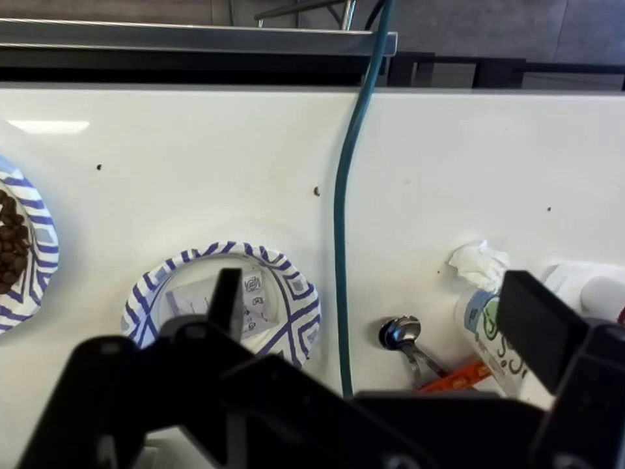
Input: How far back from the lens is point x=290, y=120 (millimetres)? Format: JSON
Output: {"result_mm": 345}
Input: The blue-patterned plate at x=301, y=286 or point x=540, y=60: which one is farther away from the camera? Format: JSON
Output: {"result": "point x=540, y=60"}
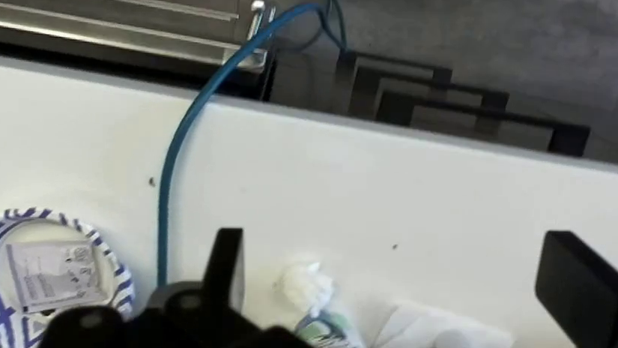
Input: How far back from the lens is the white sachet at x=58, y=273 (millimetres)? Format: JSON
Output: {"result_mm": 469}
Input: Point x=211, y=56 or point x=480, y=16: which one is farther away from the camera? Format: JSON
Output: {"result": "point x=480, y=16"}
